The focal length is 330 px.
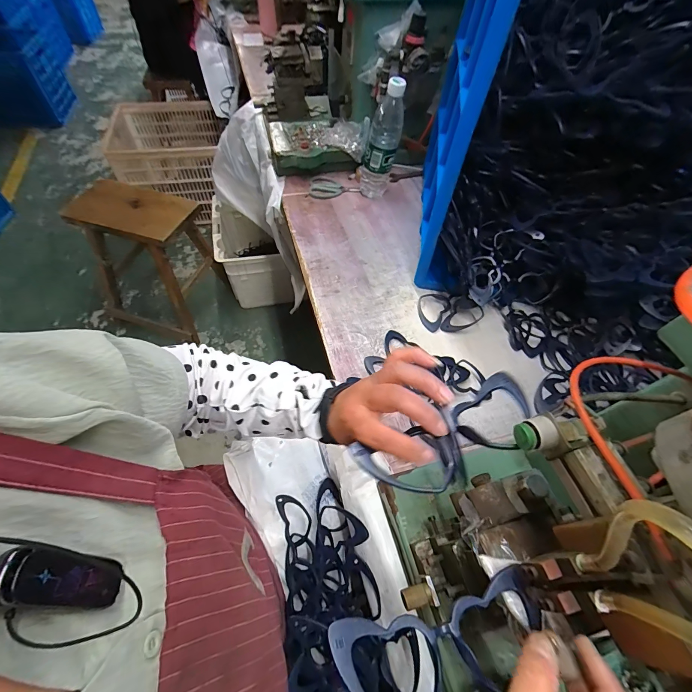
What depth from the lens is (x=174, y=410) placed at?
311 millimetres

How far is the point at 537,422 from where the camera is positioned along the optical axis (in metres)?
0.23

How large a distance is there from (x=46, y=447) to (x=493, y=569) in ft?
1.01

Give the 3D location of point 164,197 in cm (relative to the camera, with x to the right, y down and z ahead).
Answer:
(-61.2, -50.1, 111.3)

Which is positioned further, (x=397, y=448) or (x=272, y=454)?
(x=272, y=454)

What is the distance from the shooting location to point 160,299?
1.58 metres

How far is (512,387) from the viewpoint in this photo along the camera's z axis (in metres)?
0.28

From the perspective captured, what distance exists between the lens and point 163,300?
1.59 meters

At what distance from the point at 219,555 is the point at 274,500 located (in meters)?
0.26

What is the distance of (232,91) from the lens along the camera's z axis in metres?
1.59

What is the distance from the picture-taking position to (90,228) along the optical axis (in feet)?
3.41

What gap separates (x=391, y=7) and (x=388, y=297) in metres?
0.55

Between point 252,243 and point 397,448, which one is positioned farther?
point 252,243

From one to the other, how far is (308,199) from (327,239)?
146mm

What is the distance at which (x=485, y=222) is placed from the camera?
0.62 metres

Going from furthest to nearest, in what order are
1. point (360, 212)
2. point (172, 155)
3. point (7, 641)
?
1. point (172, 155)
2. point (360, 212)
3. point (7, 641)

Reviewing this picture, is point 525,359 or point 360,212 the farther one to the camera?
point 360,212

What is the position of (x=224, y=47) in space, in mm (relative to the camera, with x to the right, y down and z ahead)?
(-581, -1427, 1598)

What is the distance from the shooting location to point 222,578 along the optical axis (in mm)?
245

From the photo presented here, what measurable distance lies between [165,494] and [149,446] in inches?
1.50

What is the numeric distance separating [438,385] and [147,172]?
1.85 metres

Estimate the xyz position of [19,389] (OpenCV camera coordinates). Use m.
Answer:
(-0.176, 0.024, 0.175)

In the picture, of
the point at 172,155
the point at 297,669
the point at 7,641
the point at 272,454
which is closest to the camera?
the point at 7,641
